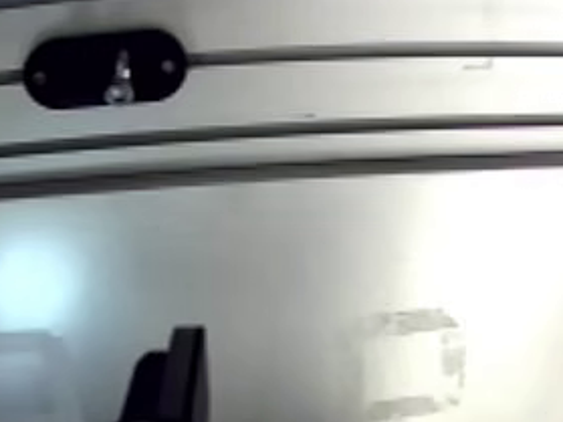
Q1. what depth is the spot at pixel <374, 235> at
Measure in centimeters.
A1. About 52.9 centimeters from the camera.

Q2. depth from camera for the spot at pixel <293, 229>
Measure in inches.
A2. Roughly 20.6 inches.

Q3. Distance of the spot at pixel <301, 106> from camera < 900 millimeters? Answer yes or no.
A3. yes

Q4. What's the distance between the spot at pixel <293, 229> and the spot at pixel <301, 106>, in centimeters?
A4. My estimate is 8.4 centimeters.

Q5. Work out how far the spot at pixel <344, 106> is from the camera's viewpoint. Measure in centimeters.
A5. Estimated at 50.1 centimeters.

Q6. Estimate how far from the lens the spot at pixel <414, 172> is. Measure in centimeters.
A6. Roughly 51.3 centimeters.

